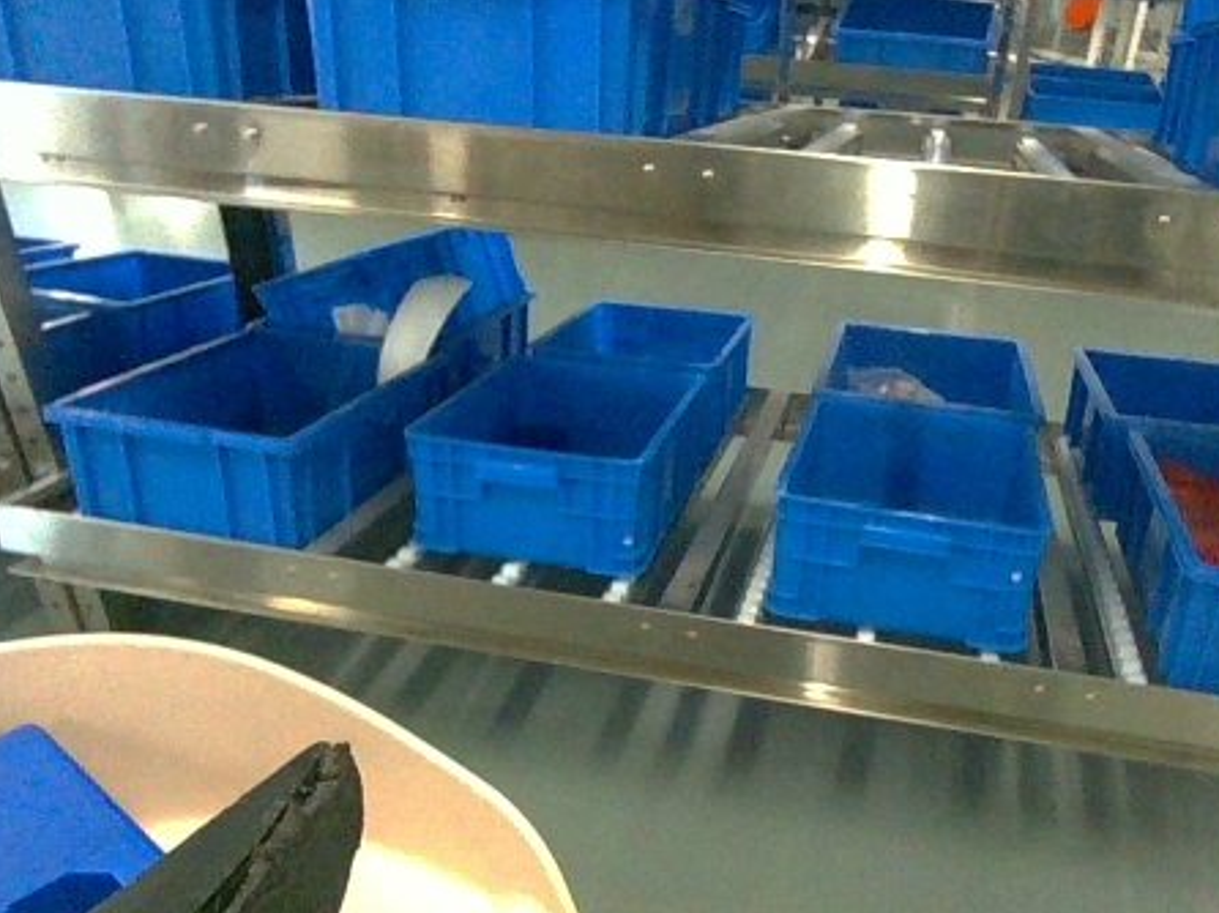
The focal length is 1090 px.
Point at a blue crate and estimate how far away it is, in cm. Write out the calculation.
Pixel: (916, 523)
Endpoints: (781, 497), (1045, 541)
Size in the image = √((1045 - 781)² + (541 - 497)²) = 268 px
True size ≈ 30.8 cm
Distance from the camera = focal length × true size / size in the image = 1090 × 30.8 / 268 = 125.3 cm
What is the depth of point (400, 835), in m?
0.293
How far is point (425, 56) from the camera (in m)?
1.047
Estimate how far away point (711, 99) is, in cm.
139.0
